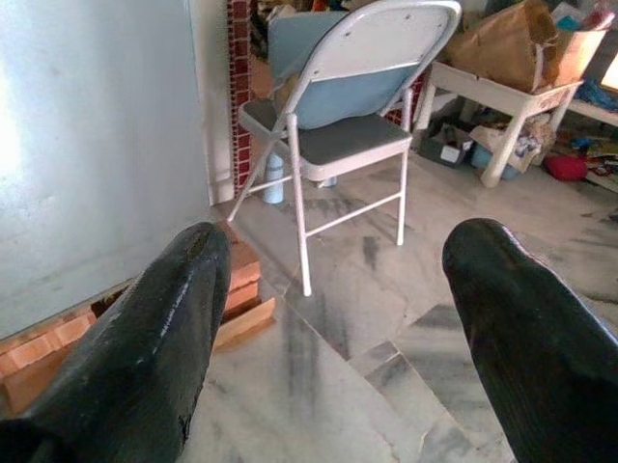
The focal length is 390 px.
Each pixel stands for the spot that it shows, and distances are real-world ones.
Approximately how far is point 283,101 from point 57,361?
0.754m

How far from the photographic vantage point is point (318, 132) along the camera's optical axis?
3.400ft

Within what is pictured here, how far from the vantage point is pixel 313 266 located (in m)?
1.220

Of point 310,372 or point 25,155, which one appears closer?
point 25,155

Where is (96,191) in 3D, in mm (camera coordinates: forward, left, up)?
(674, 370, 60)

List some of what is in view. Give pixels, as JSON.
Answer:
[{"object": "brown bag", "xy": [508, 43]}]

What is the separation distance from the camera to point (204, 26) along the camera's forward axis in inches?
41.96

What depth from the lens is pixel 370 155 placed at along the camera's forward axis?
1.025 m

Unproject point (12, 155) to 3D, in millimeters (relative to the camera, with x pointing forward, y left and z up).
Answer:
(561, 429, 101)

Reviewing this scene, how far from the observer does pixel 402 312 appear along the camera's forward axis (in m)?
1.103

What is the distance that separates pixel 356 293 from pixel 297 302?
0.583 ft

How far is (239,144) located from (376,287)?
65.0 centimetres

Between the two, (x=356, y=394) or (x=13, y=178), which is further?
(x=356, y=394)

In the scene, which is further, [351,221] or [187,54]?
[351,221]

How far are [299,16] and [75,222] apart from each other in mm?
811

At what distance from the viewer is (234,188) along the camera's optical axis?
55.88 inches

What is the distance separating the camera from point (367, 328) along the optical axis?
3.443 ft

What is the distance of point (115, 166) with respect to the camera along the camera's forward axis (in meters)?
0.675
